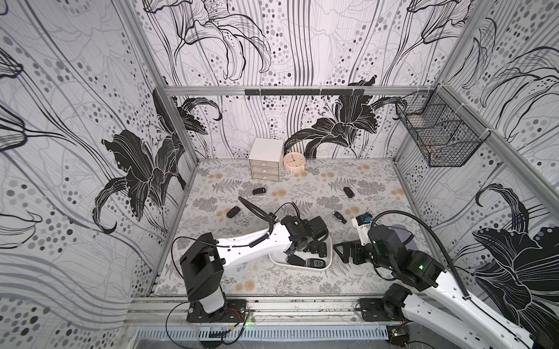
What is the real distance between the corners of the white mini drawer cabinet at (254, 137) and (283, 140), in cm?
15.3
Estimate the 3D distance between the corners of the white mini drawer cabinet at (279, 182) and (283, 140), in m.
0.225
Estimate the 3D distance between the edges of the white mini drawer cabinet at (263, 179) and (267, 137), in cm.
23.0
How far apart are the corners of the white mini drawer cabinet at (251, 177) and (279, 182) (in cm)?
15.9
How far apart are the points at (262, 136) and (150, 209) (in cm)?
62.5
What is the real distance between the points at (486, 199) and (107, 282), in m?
1.278
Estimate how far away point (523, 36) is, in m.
0.609
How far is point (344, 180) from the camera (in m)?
1.141
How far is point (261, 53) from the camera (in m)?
0.838
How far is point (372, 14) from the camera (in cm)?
74.6
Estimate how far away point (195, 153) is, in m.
1.229
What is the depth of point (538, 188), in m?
0.543
